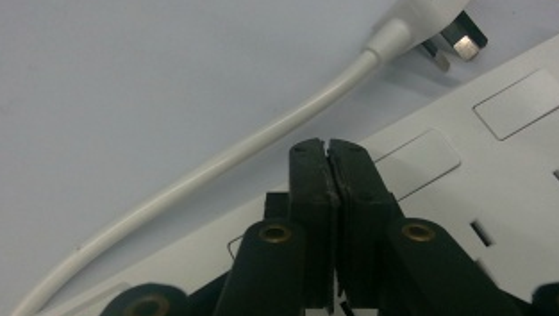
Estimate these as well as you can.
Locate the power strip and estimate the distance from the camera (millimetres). column 538, row 195, 109 mm
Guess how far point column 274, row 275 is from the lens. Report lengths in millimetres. 62
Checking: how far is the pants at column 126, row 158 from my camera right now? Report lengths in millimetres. not found
